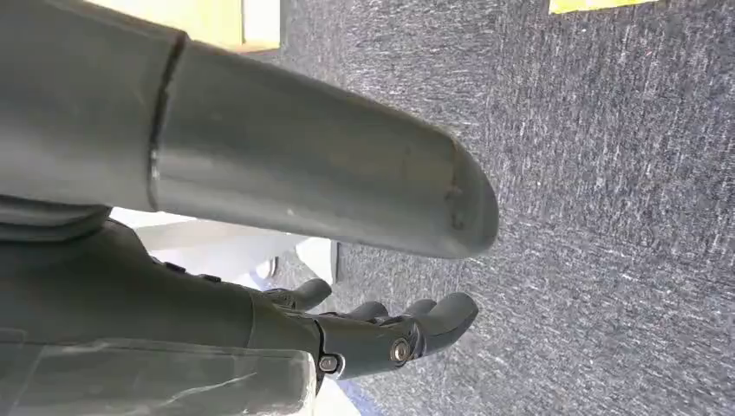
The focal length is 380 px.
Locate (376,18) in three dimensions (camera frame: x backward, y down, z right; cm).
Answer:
(-93.8, -48.3, 2.1)

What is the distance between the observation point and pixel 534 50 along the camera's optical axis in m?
0.627

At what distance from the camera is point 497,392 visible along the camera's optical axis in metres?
0.791

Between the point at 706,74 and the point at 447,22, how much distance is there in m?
0.453

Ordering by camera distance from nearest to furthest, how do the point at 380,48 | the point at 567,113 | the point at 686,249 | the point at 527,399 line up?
the point at 686,249, the point at 567,113, the point at 527,399, the point at 380,48

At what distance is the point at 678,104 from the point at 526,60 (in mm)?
237

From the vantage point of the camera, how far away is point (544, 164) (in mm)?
641

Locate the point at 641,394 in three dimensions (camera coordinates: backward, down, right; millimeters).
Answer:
(-568, 282, 419)

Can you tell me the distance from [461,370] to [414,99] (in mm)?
641

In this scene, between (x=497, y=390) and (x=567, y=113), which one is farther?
(x=497, y=390)

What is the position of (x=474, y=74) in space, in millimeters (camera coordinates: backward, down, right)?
(-729, -267, 208)

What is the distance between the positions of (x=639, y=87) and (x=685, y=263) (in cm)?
24.9

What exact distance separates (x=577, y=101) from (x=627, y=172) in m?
0.132

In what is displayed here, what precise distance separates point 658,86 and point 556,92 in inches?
5.52

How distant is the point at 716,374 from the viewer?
0.494 m

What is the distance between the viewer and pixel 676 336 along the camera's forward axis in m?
0.522

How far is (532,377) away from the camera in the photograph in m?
0.717

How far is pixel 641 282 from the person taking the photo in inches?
21.54

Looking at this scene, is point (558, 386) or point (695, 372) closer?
point (695, 372)

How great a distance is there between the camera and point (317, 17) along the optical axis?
115.9 cm

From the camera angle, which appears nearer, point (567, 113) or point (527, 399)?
point (567, 113)

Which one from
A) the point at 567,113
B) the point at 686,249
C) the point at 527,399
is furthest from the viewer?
the point at 527,399

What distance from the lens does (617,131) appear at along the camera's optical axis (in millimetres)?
543
